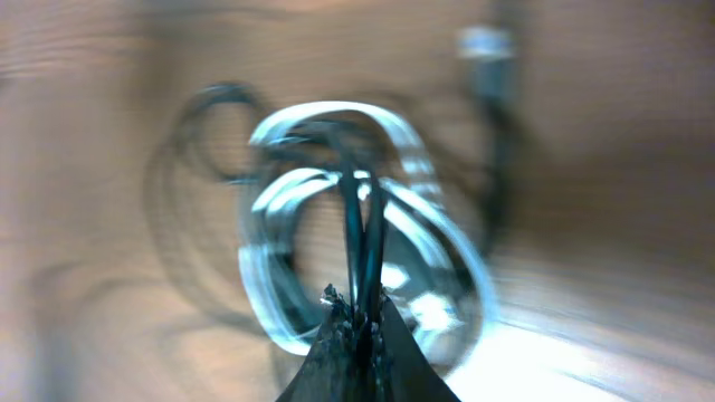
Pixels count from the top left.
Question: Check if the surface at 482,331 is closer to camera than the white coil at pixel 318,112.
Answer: Yes.

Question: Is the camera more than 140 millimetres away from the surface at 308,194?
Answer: Yes.

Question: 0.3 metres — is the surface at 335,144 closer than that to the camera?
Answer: Yes.

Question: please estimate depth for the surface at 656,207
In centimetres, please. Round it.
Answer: 13 centimetres.

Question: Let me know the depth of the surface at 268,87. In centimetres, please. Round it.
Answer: 23 centimetres.

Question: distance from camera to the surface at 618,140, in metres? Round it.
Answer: 0.14 metres.

